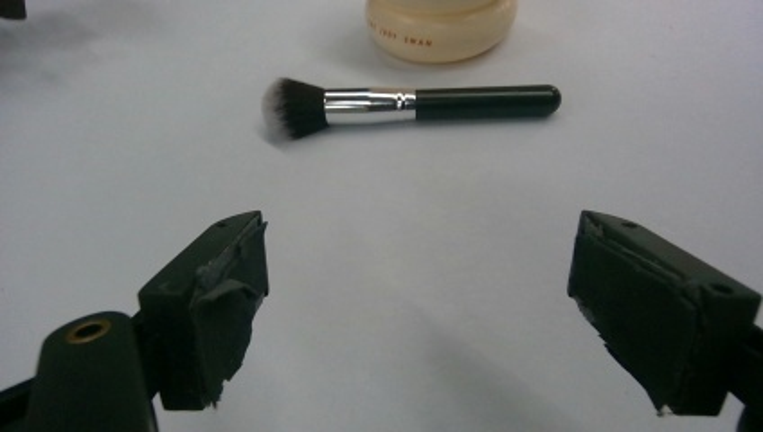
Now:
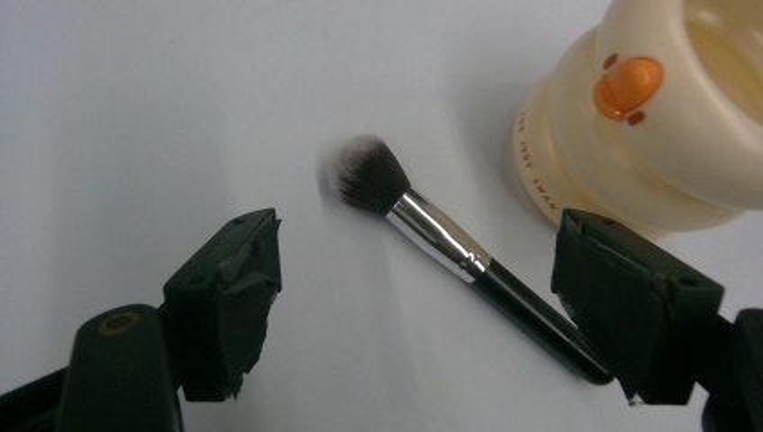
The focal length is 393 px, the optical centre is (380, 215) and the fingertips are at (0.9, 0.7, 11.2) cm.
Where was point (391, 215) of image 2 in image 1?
[328, 117]
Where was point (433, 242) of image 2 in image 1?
[368, 108]
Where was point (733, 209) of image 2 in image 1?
out of view
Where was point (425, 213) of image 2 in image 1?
[347, 94]
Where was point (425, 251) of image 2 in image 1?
[369, 122]
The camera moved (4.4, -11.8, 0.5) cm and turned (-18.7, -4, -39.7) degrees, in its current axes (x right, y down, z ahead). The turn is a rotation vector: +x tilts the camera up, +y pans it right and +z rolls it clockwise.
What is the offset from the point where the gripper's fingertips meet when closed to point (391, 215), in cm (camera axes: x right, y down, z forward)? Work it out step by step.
In image 1: (328, 117)
Lens distortion: small
Without the rotation = (328, 117) rotated by (18.7, 4, 39.7) degrees = (481, -30)
Parallax in y = -30 - 215 = -245 px
Pixels from centre = -30 - 215 = -245 px
Depth = (focal length · move down - pixels from centre · move ahead) / parallax = (393 · (-11.8) - (-245) · 0.5) / (-245) = (-4637.4 - (-122.5)) / (-245) = -4514.9 / (-245) = 18.4 cm
Right of the camera = (x - centre x) · depth / focal length = (391 - 380) · 18.4 / 393 = 0.5 cm
Down from the camera = (y - centre y) · depth / focal length = (215 - 215) · 18.4 / 393 = 0.0 cm
Offset = (right, down, depth) - fingertips = (0.5, 0.0, 18.4) - (0.9, 0.7, 11.2) = (-0.4, -0.7, 7.2) cm
Is that point where the fingertips would close? no
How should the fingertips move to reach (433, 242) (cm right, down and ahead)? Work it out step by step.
In image 1: (368, 108)
Lens distortion: small
Without the rotation = (368, 108) rotated by (18.7, 4, 39.7) degrees = (524, -8)
Parallax in y = -8 - 242 = -250 px
Pixels from centre = -8 - 215 = -223 px
Depth = (focal length · move down - pixels from centre · move ahead) / parallax = (393 · (-11.8) - (-223) · 0.5) / (-250) = (-4637.4 - (-111.5)) / (-250) = -4525.9 / (-250) = 18.1 cm
Right of the camera = (x - centre x) · depth / focal length = (433 - 380) · 18.1 / 393 = 2.4 cm
Down from the camera = (y - centre y) · depth / focal length = (242 - 215) · 18.1 / 393 = 1.2 cm
Offset = (right, down, depth) - fingertips = (2.4, 1.2, 18.1) - (0.9, 0.7, 11.2) = (1.5, 0.5, 6.9) cm
Is that point where the fingertips would close? no
